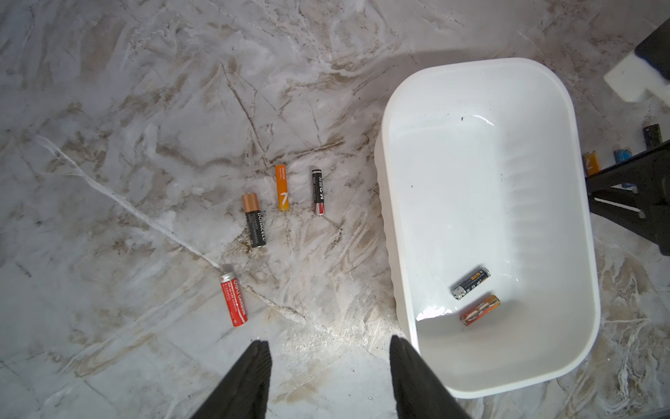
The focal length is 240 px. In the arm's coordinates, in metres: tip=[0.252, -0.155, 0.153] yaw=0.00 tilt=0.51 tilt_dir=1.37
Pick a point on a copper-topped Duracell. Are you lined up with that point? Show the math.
Copper-topped Duracell: pixel (250, 199)
Where the gripper would land: (315, 276)
Error right in the picture: about -0.062 m
Error up in the picture: about 0.072 m
Picture right, in the arm's axes = (cos(yaw), sin(yaw)) = (cos(0.00), sin(0.00)) = (1.000, 0.000)
Picture up, in the arm's axes = (-sin(yaw), cos(yaw)) = (0.000, 1.000)
Move = error right * picture right + error up * picture up = -0.062 * (1.000, 0.000) + 0.072 * (0.000, 1.000) = (-0.062, 0.072) m
New position = tip + move = (0.252, -0.155) + (-0.062, 0.072) = (0.190, -0.083) m
Length of the move = sqrt((-0.062)^2 + 0.072^2) = 0.095 m
Lined up (within 0.02 m)? 0.095 >= 0.02, so no
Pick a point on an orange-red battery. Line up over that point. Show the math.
Orange-red battery: pixel (229, 281)
Where the gripper would land: (315, 276)
Error right in the picture: about -0.081 m
Error up in the picture: about 0.000 m
Picture right, in the arm's axes = (cos(yaw), sin(yaw)) = (cos(0.00), sin(0.00)) = (1.000, 0.000)
Picture up, in the arm's axes = (-sin(yaw), cos(yaw)) = (0.000, 1.000)
Move = error right * picture right + error up * picture up = -0.081 * (1.000, 0.000) + 0.000 * (0.000, 1.000) = (-0.081, 0.000) m
New position = tip + move = (0.252, -0.155) + (-0.081, 0.000) = (0.171, -0.155) m
Length of the move = sqrt((-0.081)^2 + 0.000^2) = 0.081 m
Lined up already (within 0.02 m)? 0.081 >= 0.02, so no
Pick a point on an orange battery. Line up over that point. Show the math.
Orange battery: pixel (282, 186)
Where the gripper would land: (315, 276)
Error right in the picture: about -0.032 m
Error up in the picture: about 0.084 m
Picture right, in the arm's axes = (cos(yaw), sin(yaw)) = (cos(0.00), sin(0.00)) = (1.000, 0.000)
Picture up, in the arm's axes = (-sin(yaw), cos(yaw)) = (0.000, 1.000)
Move = error right * picture right + error up * picture up = -0.032 * (1.000, 0.000) + 0.084 * (0.000, 1.000) = (-0.032, 0.084) m
New position = tip + move = (0.252, -0.155) + (-0.032, 0.084) = (0.220, -0.071) m
Length of the move = sqrt((-0.032)^2 + 0.084^2) = 0.090 m
Lined up already (within 0.02 m)? 0.090 >= 0.02, so no
